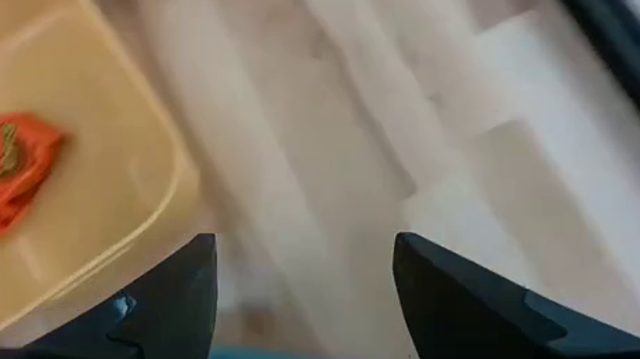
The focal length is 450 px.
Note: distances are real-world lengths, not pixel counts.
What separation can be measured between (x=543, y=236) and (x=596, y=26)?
120 mm

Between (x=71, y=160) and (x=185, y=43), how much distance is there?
0.344ft

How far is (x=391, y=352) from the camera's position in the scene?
0.245 metres

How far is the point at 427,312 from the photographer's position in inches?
3.63

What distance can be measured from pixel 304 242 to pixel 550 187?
138mm

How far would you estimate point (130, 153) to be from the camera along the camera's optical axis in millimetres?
268

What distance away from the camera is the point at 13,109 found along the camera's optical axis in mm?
278

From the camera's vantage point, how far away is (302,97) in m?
0.275

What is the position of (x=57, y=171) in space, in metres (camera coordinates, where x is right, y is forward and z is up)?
(-0.166, 0.268, 0.005)

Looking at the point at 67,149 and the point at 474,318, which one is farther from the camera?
the point at 67,149

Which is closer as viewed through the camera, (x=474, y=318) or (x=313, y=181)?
(x=474, y=318)

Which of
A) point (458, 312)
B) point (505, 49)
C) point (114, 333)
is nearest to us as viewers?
point (114, 333)

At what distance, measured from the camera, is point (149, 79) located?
282 mm

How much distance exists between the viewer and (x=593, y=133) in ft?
0.864

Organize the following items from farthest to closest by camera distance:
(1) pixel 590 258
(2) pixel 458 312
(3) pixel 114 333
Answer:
1. (1) pixel 590 258
2. (2) pixel 458 312
3. (3) pixel 114 333

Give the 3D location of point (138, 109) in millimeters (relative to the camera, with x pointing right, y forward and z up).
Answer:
(-114, 273, 44)

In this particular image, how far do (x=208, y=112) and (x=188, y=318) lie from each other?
8.48 inches

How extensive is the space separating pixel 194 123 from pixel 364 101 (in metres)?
0.105

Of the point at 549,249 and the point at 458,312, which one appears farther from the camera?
the point at 549,249

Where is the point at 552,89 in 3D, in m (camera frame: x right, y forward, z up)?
(0.131, 0.269, 0.051)

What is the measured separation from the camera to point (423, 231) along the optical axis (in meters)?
0.257

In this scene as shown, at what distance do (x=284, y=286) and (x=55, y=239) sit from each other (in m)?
0.142

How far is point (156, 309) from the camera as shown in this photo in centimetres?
6.5
